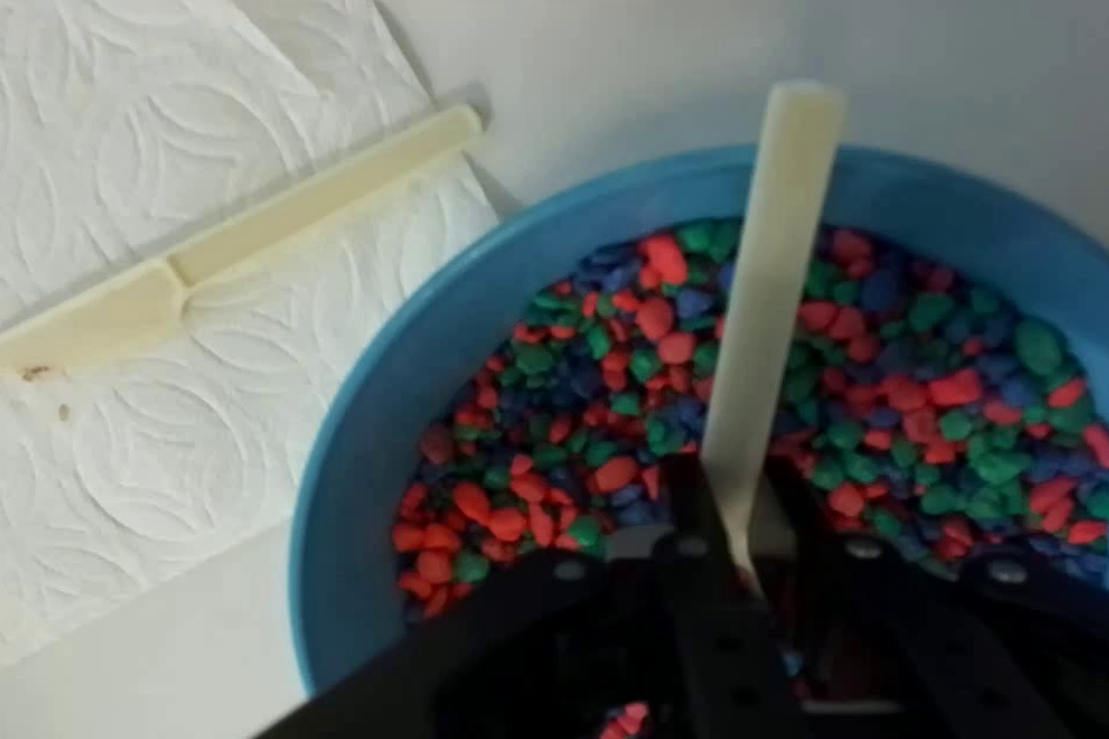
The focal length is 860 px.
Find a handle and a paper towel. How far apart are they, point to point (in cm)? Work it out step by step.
Handle: pixel (265, 226), depth ≈ 20.1 cm
Paper towel: pixel (47, 130), depth ≈ 20.0 cm
Gap in the image plane ≈ 5.5 cm
Depth gap = 20.1 - 20.0 = 0.1 cm
Distance = √(gap in the image plane² + depth gap²) = √(5.5² + 0.1²) = 5.5 cm
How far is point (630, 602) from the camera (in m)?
0.12
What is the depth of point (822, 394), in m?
0.17
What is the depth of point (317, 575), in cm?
16.3
